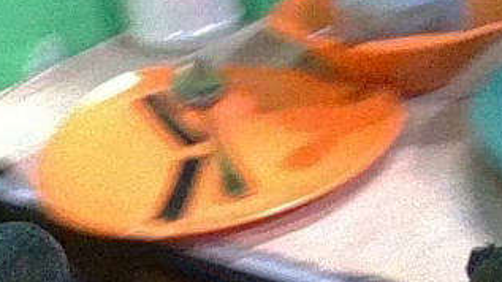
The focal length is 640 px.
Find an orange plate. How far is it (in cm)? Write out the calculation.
Position in the image: (295, 137)
Opposite edges: (41, 152), (384, 152)
Size in pixels = 384 − 41 = 343 px
Actual size ≈ 19.9 cm
Distance from the camera = focal length × actual size ÷ size in pixels = 640 × 19.9 ÷ 343 = 37.1 cm
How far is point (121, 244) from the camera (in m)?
0.323
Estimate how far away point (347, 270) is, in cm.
28.4
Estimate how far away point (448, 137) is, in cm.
36.2
